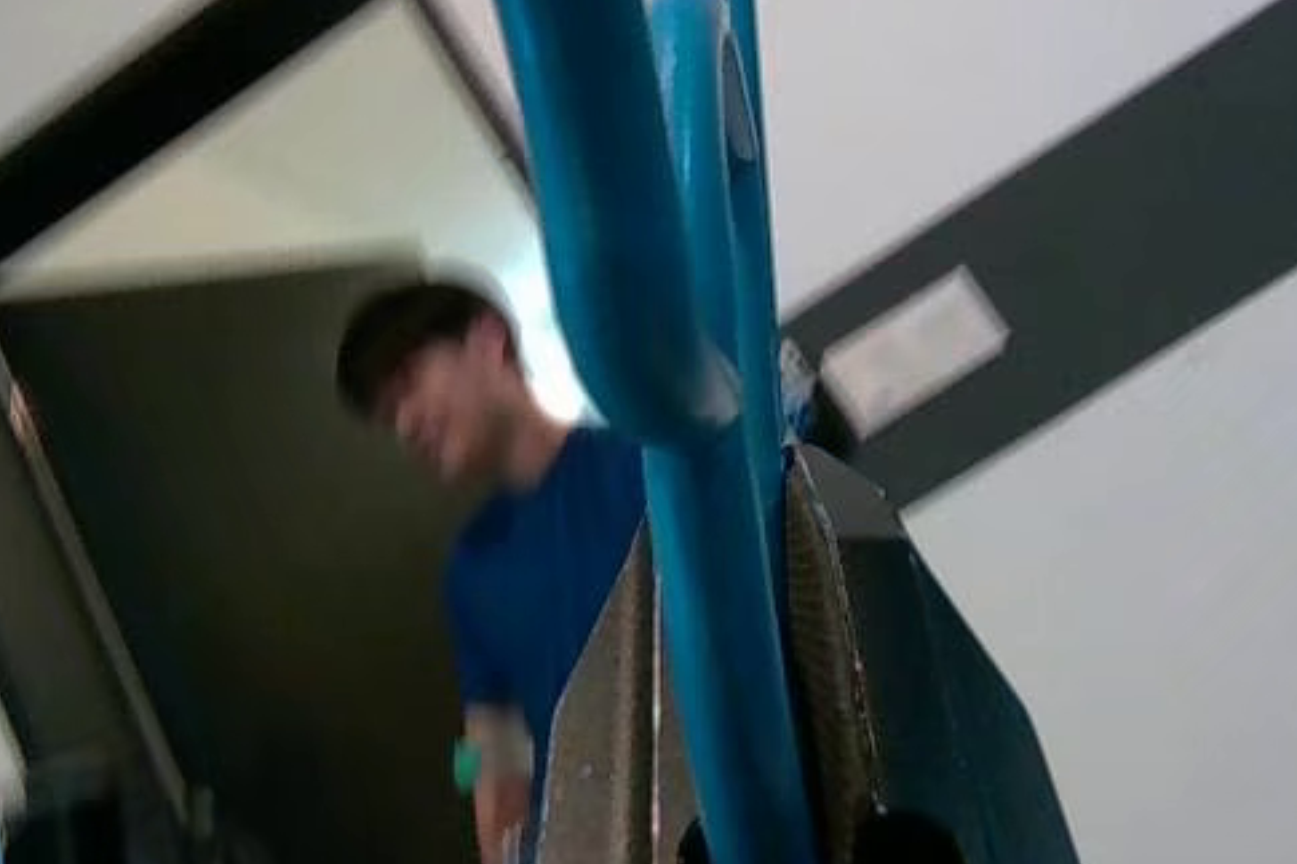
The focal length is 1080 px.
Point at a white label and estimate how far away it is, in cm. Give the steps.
Position in the image: (881, 370)
Endpoints: (838, 399), (987, 306)
Size in the image = √((987 − 838)² + (399 − 306)²) = 176 px
Physical size ≈ 16.5 cm
Distance = focal length × physical size ÷ size in the image = 1080 × 16.5 ÷ 176 = 101.2 cm
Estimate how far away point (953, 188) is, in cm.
104.3
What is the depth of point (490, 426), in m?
1.170
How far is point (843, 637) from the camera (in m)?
0.072
